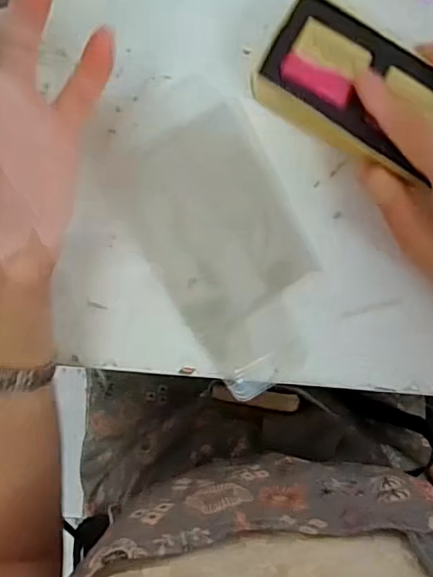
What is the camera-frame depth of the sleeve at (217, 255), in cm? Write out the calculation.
Opposite edges: (137, 88), (293, 370)
True size across the line of sight ≈ 20.2 cm
Size in the image = √((293 - 137)² + (370 - 88)²) = 322 px
Focal length ≈ 560 px
Depth = focal length × true size / size in the image = 560 × 20.2 / 322 = 35.1 cm
